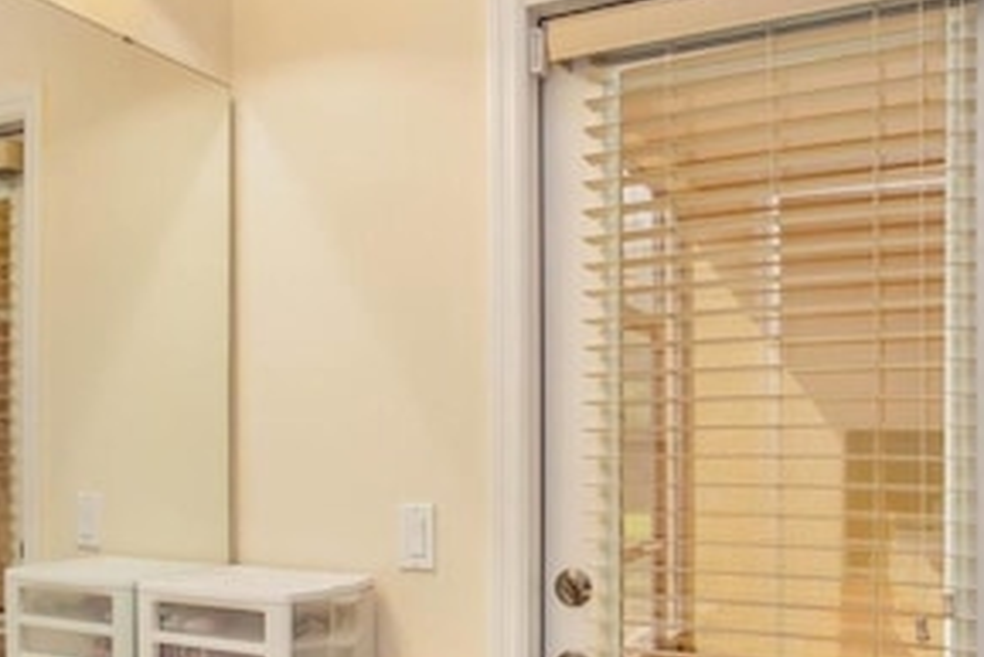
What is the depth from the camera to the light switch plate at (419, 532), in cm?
185.3
